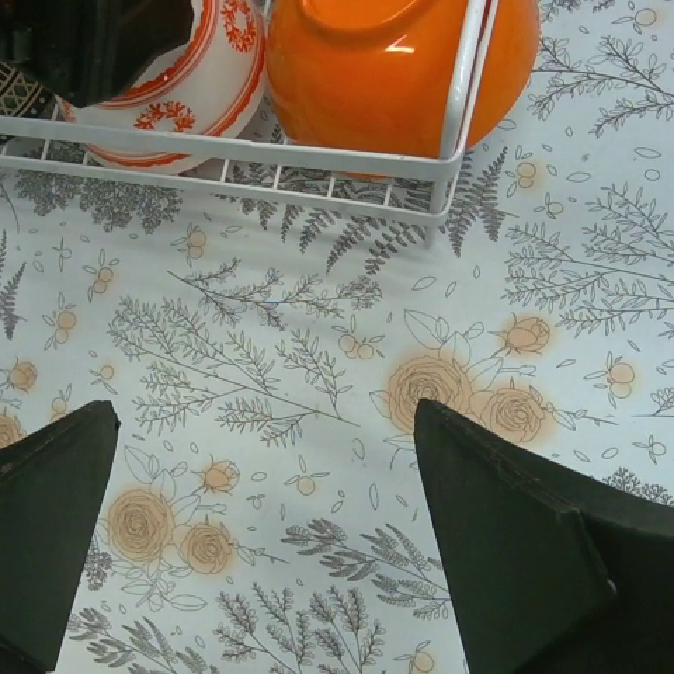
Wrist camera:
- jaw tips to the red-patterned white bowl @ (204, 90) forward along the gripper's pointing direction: 16.0 centimeters
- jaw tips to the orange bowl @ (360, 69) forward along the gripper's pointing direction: 12.5 centimeters
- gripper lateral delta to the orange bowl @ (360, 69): 3.4 centimeters right
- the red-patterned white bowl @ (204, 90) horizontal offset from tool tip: 2.8 centimeters left
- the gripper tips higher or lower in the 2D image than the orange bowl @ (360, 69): lower
